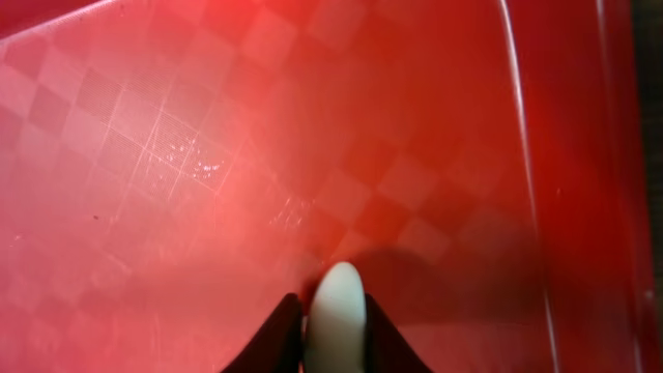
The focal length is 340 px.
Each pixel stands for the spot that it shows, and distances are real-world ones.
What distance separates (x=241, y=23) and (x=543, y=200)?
0.284 ft

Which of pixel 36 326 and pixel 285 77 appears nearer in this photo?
pixel 285 77

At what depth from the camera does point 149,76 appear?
89mm

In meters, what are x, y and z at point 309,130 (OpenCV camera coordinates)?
(-0.005, -0.014, 0.086)

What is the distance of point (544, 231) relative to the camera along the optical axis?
84 millimetres

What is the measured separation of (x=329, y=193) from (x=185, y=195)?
41 millimetres

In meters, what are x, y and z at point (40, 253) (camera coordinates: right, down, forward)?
(-0.091, 0.021, 0.105)

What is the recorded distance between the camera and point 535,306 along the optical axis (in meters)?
0.088

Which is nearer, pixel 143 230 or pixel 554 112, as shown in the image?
pixel 554 112

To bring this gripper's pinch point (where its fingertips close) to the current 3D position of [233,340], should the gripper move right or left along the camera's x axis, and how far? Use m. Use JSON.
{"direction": "left", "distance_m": 0.028}

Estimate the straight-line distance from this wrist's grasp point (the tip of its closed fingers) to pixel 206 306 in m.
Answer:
0.037

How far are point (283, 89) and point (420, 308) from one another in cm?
6.9

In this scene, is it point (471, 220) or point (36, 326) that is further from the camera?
point (36, 326)

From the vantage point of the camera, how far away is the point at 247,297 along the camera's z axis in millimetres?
98

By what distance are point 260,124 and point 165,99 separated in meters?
0.027

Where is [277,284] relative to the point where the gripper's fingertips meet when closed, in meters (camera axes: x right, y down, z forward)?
(-0.014, -0.007, 0.001)

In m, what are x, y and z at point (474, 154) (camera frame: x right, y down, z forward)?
(0.036, -0.008, 0.083)

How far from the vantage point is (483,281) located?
88 mm

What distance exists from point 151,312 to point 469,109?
10.8 centimetres

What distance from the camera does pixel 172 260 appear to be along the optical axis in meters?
0.099

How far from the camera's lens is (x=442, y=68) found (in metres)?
0.081

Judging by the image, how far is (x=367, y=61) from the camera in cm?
8.2

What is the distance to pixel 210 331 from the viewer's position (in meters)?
0.102

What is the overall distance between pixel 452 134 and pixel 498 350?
0.198ft
